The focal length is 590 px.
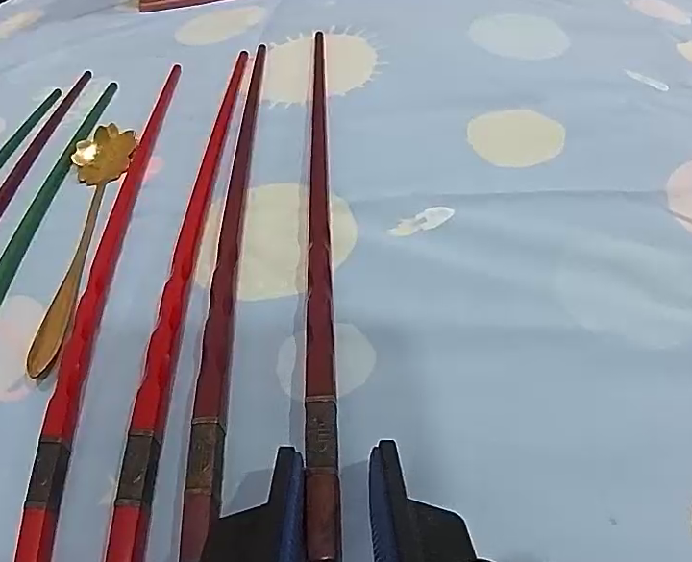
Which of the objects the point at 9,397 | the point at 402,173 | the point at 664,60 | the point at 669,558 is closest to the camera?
the point at 669,558

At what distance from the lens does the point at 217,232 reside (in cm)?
18.7

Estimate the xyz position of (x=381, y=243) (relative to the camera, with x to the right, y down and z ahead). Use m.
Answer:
(0.010, -0.011, 0.175)

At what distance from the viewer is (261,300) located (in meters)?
0.17

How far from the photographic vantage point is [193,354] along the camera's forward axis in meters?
0.15

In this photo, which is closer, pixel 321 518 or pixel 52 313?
pixel 321 518

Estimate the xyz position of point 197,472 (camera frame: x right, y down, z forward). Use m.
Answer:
(-0.034, 0.044, 0.129)

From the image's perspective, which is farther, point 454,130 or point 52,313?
point 454,130

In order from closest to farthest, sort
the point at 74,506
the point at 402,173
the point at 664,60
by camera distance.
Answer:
the point at 74,506
the point at 402,173
the point at 664,60

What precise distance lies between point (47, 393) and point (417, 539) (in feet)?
0.38

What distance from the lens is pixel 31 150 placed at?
0.24 meters

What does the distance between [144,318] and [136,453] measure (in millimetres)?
46

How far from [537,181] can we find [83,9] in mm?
369

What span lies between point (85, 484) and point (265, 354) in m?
0.06

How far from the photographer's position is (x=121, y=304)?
17.0cm

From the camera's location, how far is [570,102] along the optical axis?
215mm

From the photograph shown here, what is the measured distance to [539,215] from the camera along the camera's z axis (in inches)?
6.88

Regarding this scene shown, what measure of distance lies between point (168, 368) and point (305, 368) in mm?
36

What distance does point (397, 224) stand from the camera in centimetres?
17.9

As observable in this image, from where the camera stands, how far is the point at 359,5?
0.977 ft

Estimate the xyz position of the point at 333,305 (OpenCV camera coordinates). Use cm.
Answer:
(-0.3, 0.6, 16.0)

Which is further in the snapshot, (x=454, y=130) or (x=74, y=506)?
(x=454, y=130)

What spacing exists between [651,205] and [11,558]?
0.21 metres
